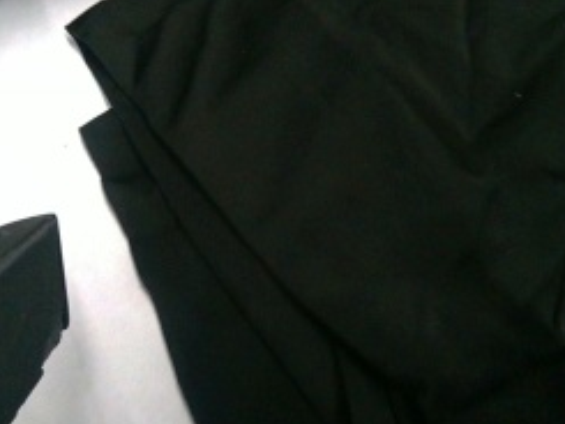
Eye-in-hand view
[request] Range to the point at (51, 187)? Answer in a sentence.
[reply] The camera is separated from the point at (51, 187) by 140mm.
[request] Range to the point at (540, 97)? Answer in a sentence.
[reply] The camera is separated from the point at (540, 97) by 128mm.
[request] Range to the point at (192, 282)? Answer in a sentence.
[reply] The camera is separated from the point at (192, 282) by 124mm.
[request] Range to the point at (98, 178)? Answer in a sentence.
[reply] The camera is separated from the point at (98, 178) by 141mm.
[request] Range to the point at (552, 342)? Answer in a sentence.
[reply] The camera is separated from the point at (552, 342) by 97mm.
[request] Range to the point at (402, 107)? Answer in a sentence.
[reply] The camera is separated from the point at (402, 107) by 127mm.
